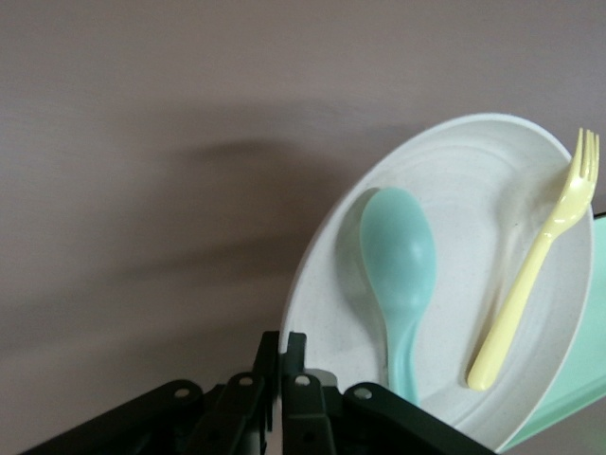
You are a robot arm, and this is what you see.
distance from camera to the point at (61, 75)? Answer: 7.5 in
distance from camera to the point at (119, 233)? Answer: 8.5 in
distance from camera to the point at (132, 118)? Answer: 8.2 in
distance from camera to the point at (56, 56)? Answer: 7.4 in
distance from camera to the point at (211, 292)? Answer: 9.7 in
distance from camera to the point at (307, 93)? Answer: 9.7 in
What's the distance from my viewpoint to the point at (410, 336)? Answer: 6.6 in
